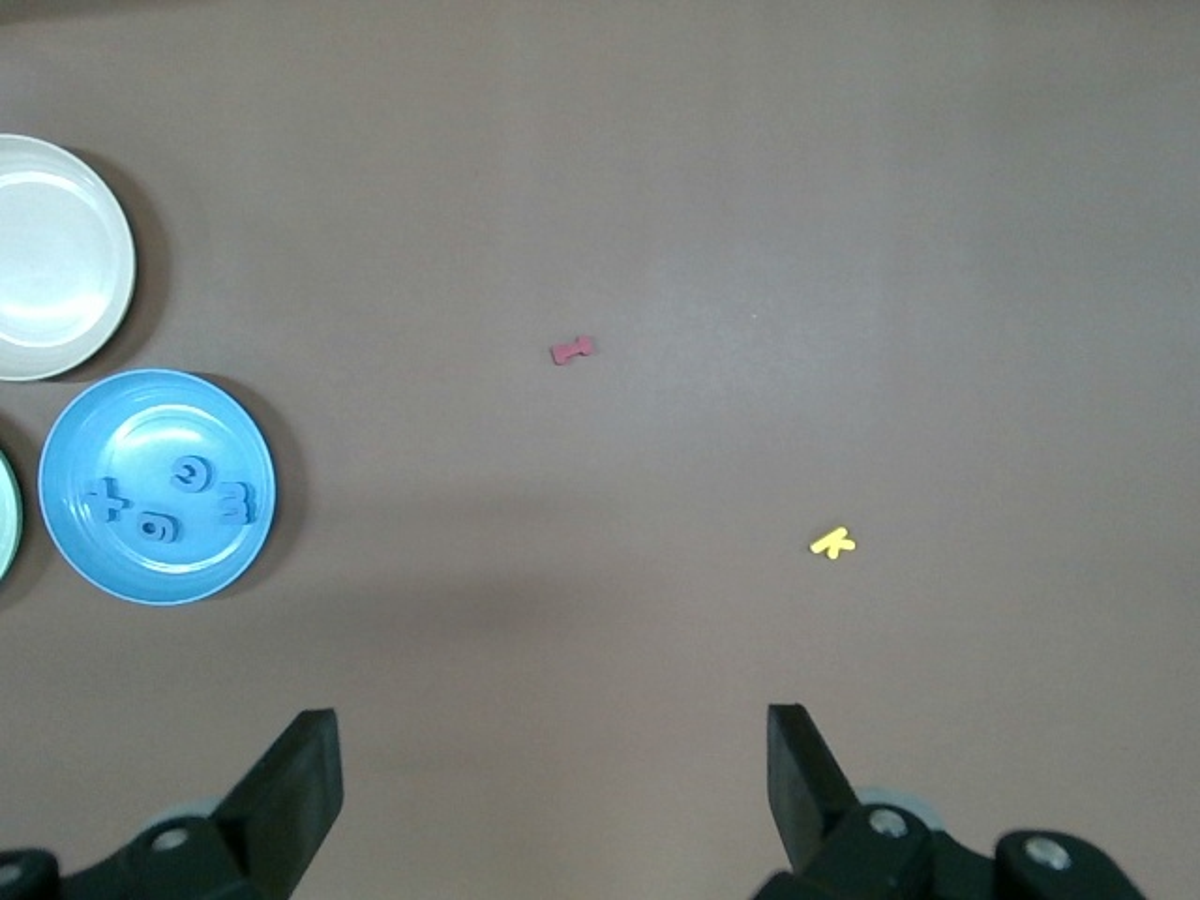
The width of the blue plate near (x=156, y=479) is one hundred ninety millimetres.
